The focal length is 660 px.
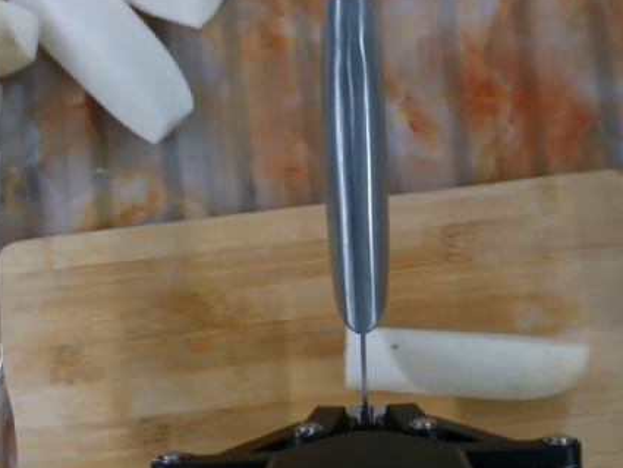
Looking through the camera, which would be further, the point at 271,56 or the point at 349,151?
the point at 271,56

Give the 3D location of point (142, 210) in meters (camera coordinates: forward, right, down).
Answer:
(0.381, -0.094, -0.013)

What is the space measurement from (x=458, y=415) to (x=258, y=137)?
0.184 meters

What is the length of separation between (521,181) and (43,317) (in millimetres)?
262

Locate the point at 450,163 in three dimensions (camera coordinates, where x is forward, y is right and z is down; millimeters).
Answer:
(356, 76, -38)

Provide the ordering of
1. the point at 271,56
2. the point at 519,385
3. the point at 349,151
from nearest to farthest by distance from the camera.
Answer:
the point at 349,151, the point at 519,385, the point at 271,56

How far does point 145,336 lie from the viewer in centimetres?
35.8

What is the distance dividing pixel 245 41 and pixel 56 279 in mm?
165

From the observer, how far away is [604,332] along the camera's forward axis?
32.1cm

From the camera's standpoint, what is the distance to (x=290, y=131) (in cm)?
37.1

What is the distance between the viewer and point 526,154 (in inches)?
13.77

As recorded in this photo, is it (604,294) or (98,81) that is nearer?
(604,294)

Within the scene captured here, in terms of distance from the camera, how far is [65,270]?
36.8 cm

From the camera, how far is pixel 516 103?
35.3 centimetres

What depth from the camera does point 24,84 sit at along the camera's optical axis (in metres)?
0.397

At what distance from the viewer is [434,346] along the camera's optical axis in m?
0.318

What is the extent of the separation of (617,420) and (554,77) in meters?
0.182

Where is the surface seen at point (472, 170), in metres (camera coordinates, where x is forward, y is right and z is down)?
(0.354, 0.088, -0.034)

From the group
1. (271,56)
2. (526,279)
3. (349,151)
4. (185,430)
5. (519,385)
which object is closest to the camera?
(349,151)

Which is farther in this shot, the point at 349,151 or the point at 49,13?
the point at 49,13

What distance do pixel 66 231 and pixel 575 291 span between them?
27.9 centimetres

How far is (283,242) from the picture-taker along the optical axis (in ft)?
1.150

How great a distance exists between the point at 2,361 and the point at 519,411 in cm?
27.3
